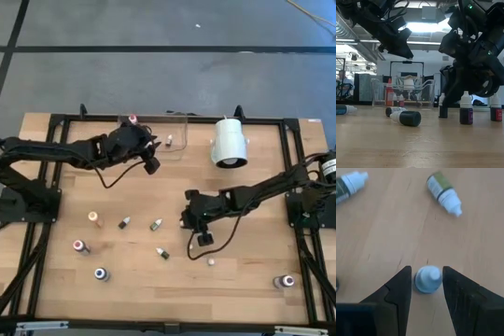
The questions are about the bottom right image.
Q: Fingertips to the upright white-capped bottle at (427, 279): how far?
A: 3 mm
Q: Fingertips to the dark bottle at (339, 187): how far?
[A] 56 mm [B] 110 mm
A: [B]
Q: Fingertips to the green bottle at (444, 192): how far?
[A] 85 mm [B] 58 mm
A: [A]
